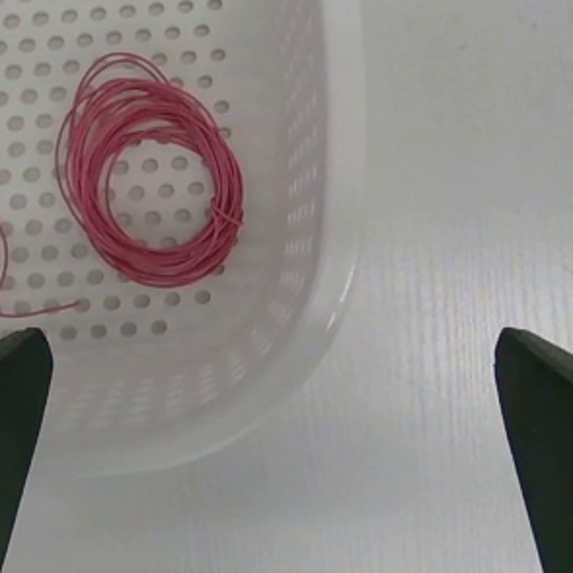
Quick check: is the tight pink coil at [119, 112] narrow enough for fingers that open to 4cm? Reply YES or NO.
NO.
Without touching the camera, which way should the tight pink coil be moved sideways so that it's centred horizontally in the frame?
Right.
